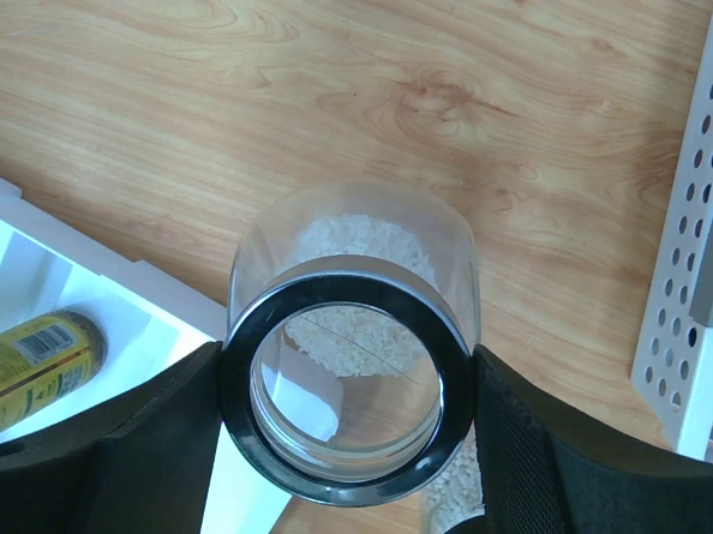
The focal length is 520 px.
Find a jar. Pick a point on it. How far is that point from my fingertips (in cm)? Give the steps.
Where the fingertips would meet: pixel (346, 353), depth ≈ 14.9 cm
Jar: pixel (355, 324), depth ≈ 13.5 cm
Ahead = object depth - fingertip depth = 13.5 - 14.9 = -1.4 cm
Right of the fingertips ≈ 0.3 cm
Down from the fingertips ≈ -0.9 cm
Distance = √(ahead² + right² + down²) = √((-1.4)² + 0.3² + (-0.9)²) = 1.7 cm
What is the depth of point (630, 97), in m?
0.245
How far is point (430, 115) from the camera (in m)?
0.255
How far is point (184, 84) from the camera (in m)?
0.262
